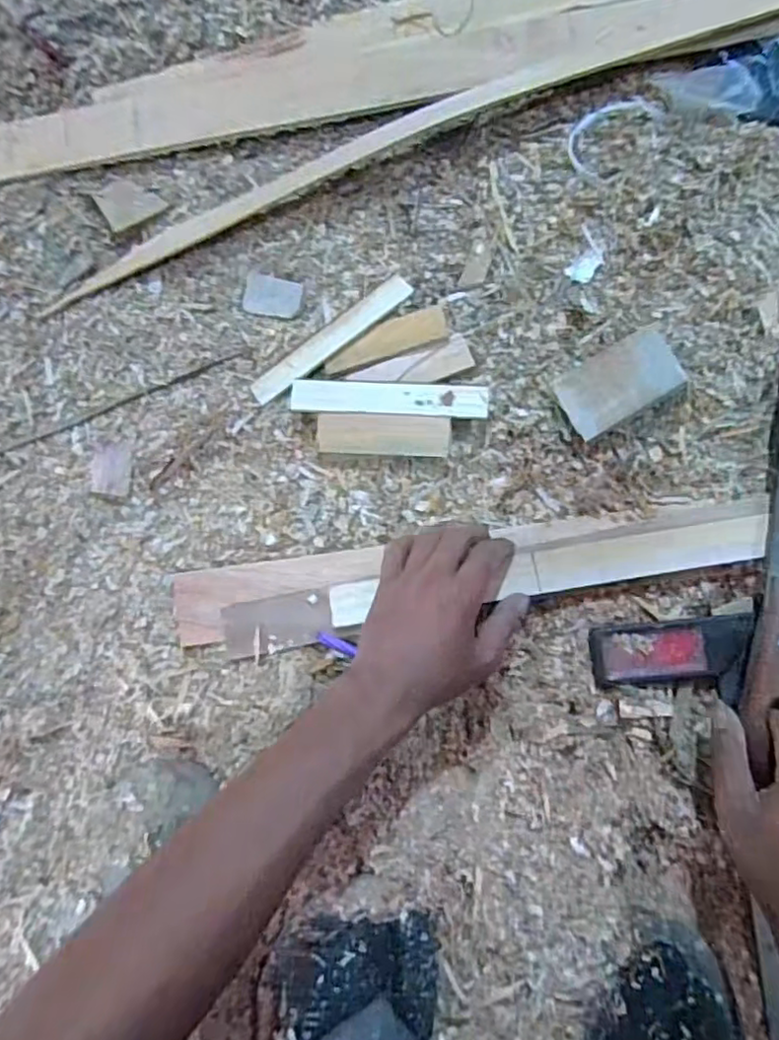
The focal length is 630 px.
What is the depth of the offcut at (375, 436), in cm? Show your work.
Edge pixels: (315, 433), (451, 438)
Real span ≈ 10.7 cm
Span in pixels = sqrt((451 - 315)^2 + (438 - 433)^2) = 136 px
Distance = focal length * real span / span in pixels = 630 * 10.7 / 136 = 49.6 cm
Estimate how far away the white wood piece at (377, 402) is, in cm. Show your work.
Edge pixels: (290, 395), (490, 403)
Real span ≈ 15.9 cm
Span in pixels = sqrt((490 - 290)^2 + (403 - 395)^2) = 200 px
Distance = focal length * real span / span in pixels = 630 * 15.9 / 200 = 50.1 cm
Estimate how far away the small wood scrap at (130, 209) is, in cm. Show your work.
Edge pixels: (111, 231), (165, 200)
Real span ≈ 5.5 cm
Span in pixels = sqrt((165 - 111)^2 + (231 - 200)^2) = 62 px
Distance = focal length * real span / span in pixels = 630 * 5.5 / 62 = 55.9 cm
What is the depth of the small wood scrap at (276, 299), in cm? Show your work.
Edge pixels: (243, 292), (302, 303)
Real span ≈ 5.1 cm
Span in pixels = sqrt((302 - 243)^2 + (303 - 292)^2) = 60 px
Distance = focal length * real span / span in pixels = 630 * 5.1 / 60 = 53.5 cm
